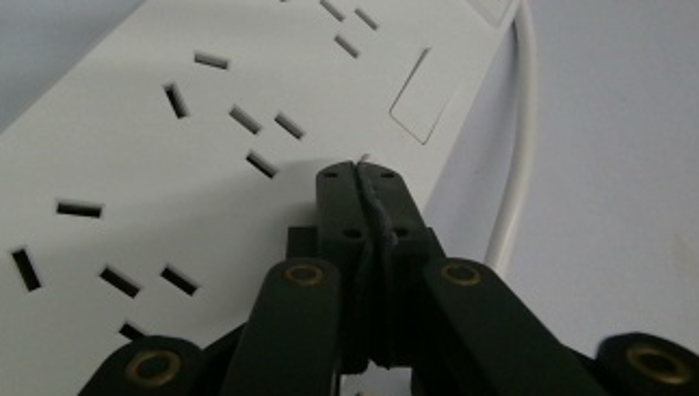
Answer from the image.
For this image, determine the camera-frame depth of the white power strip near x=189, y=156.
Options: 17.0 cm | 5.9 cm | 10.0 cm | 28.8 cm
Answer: 10.0 cm
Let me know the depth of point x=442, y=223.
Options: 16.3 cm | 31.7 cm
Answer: 16.3 cm
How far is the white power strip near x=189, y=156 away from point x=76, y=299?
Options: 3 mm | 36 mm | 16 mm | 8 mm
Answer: 36 mm
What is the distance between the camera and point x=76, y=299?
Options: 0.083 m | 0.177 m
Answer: 0.083 m
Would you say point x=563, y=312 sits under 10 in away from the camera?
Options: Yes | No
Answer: Yes
